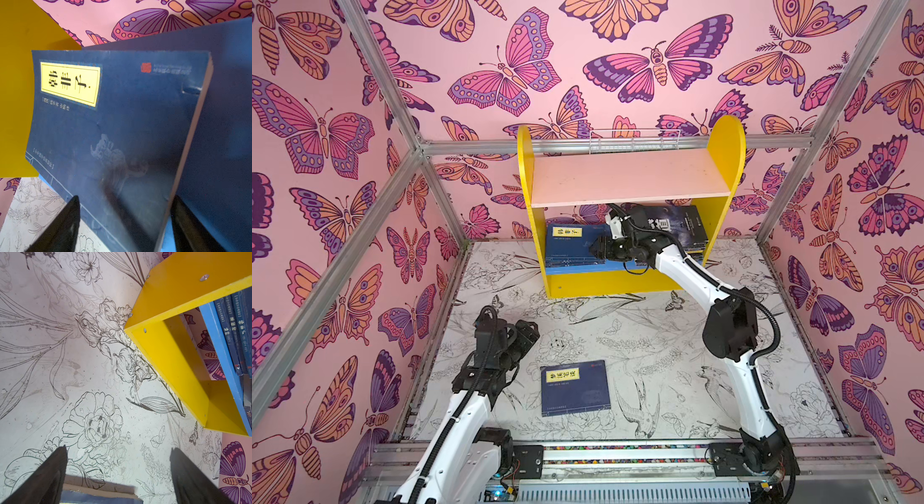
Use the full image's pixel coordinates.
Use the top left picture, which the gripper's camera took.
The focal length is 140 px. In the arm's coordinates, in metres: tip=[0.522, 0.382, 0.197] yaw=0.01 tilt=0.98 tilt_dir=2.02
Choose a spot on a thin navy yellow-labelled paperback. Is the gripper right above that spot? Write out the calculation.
Thin navy yellow-labelled paperback: pixel (111, 122)
Where the gripper would land: (125, 202)
Error right in the image ≈ -0.003 m
Error up in the image ≈ 0.052 m
Image right, in the arm's axes = (cos(yaw), sin(yaw)) = (cos(0.01), sin(0.01)) = (1.000, 0.010)
Image up, in the arm's axes = (-sin(yaw), cos(yaw)) = (-0.010, 1.000)
Move = error right × image right + error up × image up = -0.003 × (1.000, 0.010) + 0.052 × (-0.010, 1.000) = (-0.004, 0.052) m
Target = tip + move = (0.522, 0.382) + (-0.004, 0.052) = (0.518, 0.434) m
Length of the move = √((-0.004)² + 0.052²) = 0.052 m
Lined up (within 0.02 m)? 0.052 ≥ 0.02, so no
